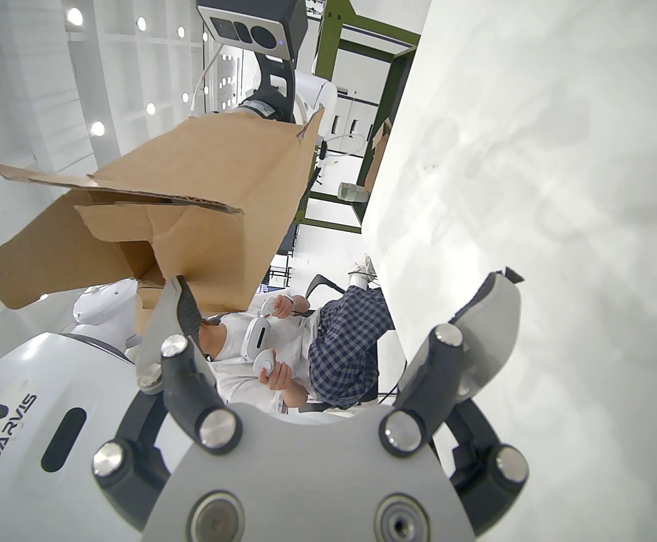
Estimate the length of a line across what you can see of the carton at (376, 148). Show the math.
Physical size: about 29.9 cm
Endpoints: (365, 188), (386, 118)
Apparent size = sqrt((386 - 365)^2 + (188 - 118)^2) = 73 px
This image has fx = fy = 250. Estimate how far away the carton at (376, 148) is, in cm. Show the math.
Distance from the camera = focal length * physical size / apparent size = 250 * 29.9 / 73 = 102.4 cm
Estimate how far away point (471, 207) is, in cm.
28.0
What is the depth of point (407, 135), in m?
0.46
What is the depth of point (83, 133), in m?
3.54
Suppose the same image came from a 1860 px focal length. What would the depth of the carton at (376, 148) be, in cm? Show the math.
Distance from the camera = focal length * physical size / apparent size = 1860 * 29.9 / 73 = 761.8 cm
